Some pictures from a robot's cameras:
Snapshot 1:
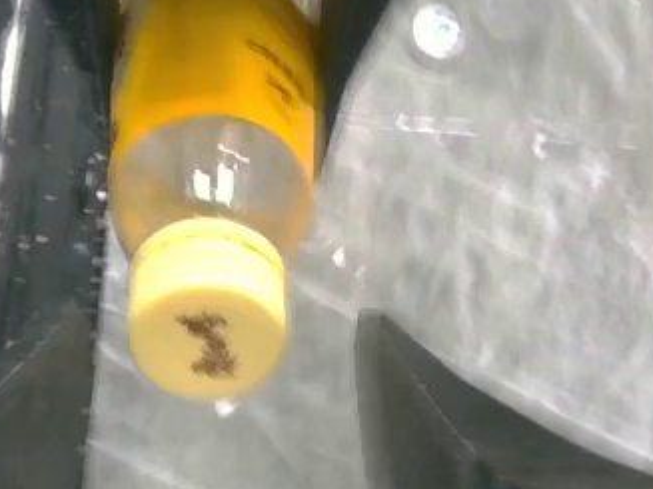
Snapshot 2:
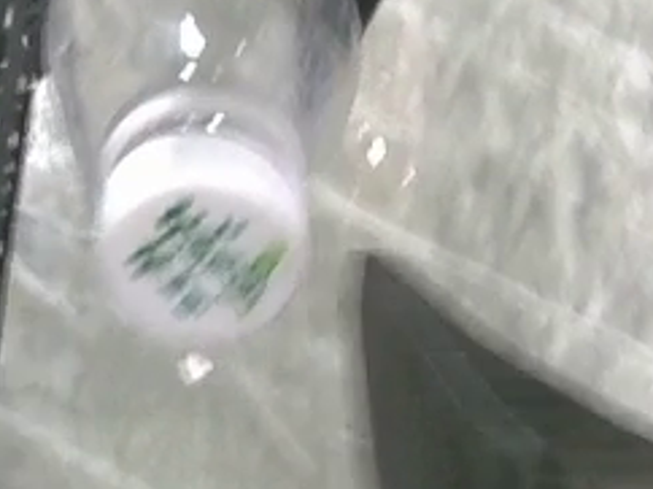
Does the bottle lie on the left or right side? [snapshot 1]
Left
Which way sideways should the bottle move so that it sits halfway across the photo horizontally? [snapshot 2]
Right
